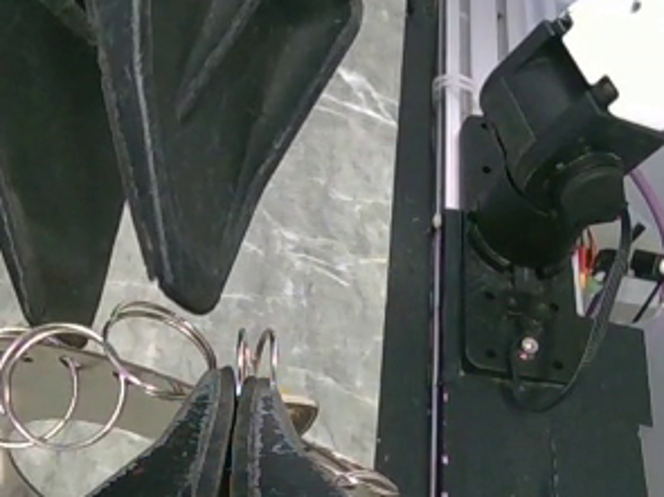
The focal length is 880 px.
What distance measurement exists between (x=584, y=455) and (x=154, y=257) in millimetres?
393

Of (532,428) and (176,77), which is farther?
(532,428)

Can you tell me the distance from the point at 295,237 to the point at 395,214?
7.0cm

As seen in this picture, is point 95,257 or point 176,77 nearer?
point 176,77

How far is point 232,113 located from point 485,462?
1.152 feet

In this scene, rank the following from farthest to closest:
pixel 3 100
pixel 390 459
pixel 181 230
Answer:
pixel 390 459 → pixel 3 100 → pixel 181 230

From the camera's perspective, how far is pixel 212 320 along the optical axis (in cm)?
49.8

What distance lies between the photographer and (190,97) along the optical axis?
0.524 ft

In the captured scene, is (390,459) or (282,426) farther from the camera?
(390,459)

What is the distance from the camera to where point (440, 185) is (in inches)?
23.26

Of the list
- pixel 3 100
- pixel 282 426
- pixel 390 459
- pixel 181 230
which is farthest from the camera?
pixel 390 459

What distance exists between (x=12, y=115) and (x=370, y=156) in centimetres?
43.1

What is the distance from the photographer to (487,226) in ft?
1.776

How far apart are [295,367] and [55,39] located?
0.324 meters

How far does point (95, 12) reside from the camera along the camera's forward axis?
151mm

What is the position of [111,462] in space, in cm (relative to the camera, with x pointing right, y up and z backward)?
(-11.2, -10.9, -43.8)

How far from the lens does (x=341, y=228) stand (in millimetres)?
555

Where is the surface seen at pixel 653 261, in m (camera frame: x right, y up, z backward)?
(0.204, -0.009, -0.574)

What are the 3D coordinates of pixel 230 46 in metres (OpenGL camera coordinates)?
(-0.020, 0.039, -0.170)

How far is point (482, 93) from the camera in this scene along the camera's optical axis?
490 millimetres

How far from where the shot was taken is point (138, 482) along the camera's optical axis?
9.4cm

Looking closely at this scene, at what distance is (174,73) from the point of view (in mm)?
157

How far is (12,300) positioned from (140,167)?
1.193 feet
